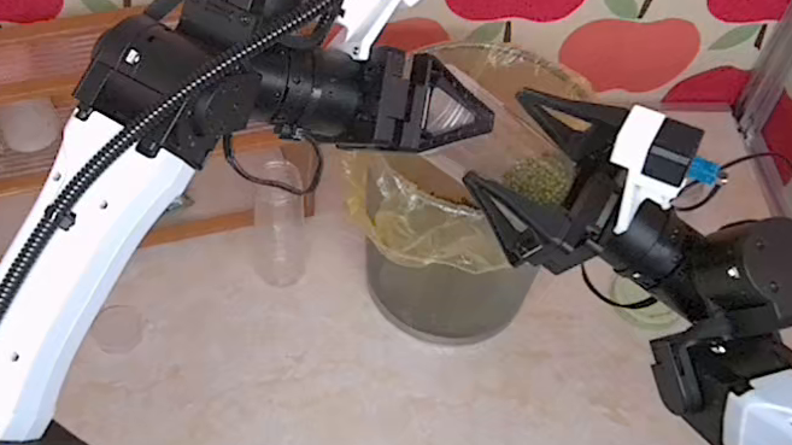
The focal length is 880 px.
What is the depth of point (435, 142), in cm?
58.2
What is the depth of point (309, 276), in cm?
105.9
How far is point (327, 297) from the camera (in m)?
1.041
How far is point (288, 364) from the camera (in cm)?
98.3
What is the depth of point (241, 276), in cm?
106.0
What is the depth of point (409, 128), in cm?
56.5
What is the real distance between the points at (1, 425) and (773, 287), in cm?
46.4
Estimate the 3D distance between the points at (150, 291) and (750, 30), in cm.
85.9
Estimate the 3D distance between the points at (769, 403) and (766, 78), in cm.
77.6
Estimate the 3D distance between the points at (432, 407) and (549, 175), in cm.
37.6
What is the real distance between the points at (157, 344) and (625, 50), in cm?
73.7
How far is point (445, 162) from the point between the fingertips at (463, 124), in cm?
3.1
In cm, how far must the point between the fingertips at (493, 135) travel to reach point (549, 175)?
5.9
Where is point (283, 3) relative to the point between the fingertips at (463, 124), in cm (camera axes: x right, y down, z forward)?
-13.2, -6.4, -11.7
